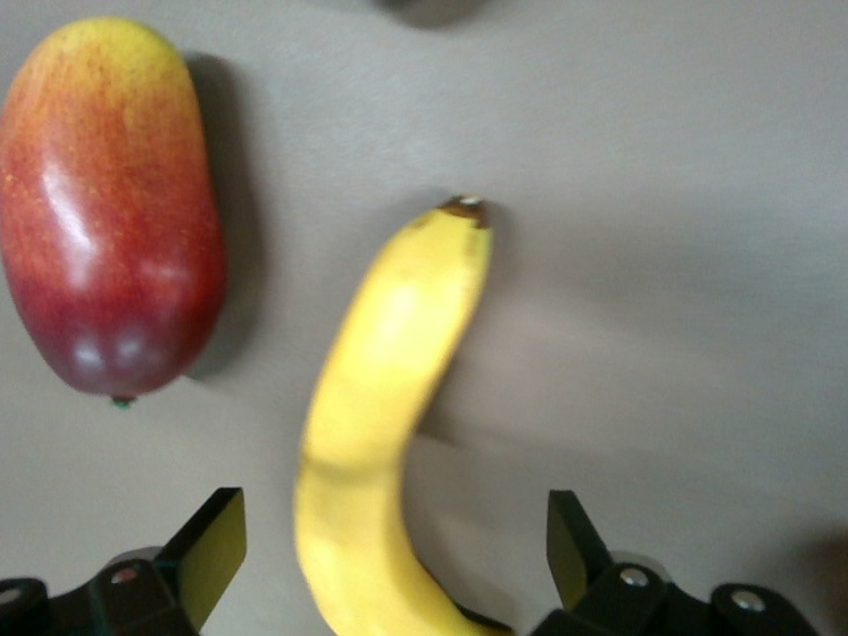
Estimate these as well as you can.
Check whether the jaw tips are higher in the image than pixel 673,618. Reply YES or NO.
YES

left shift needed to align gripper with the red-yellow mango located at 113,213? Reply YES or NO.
YES

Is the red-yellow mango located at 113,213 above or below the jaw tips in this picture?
above

